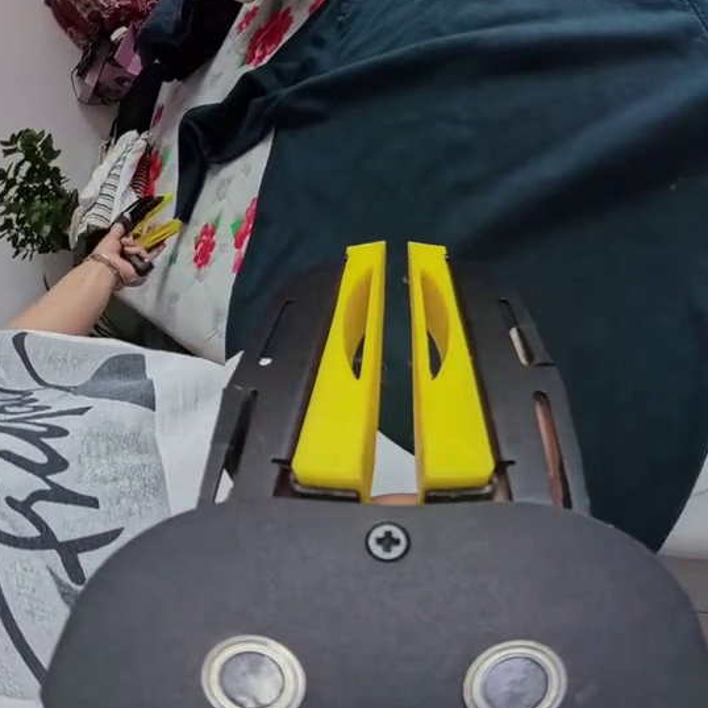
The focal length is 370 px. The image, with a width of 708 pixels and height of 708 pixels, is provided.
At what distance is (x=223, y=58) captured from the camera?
27.99 inches

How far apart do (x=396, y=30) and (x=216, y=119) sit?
0.398 m

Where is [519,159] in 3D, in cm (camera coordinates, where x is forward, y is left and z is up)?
(26.1, -14.1, 15.7)

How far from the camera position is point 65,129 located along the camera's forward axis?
50.29 inches

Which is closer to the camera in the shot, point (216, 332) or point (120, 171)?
point (216, 332)

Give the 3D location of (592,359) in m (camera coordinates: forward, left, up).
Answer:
(0.238, -0.171, -0.013)

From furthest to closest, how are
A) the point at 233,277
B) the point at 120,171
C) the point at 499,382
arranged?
the point at 120,171 → the point at 233,277 → the point at 499,382

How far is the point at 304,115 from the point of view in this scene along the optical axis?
0.441 m

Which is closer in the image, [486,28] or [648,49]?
[648,49]

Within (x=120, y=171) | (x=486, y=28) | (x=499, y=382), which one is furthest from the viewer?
(x=120, y=171)

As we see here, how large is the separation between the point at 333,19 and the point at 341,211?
0.350m

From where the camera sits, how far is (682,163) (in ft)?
0.577

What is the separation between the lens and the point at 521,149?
0.852 feet

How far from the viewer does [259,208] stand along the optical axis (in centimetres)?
51.4

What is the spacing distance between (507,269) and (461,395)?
23.4cm

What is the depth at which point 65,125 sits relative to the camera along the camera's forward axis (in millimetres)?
1272

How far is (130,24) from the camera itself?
3.116 feet

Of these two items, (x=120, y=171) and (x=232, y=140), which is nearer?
(x=232, y=140)

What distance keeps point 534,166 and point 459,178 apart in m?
0.072

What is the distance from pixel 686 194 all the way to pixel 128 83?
1.892m

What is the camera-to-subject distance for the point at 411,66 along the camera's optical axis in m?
0.319

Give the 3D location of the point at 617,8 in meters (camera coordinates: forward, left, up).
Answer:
(0.176, -0.241, 0.288)

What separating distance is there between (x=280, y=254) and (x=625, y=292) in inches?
15.87
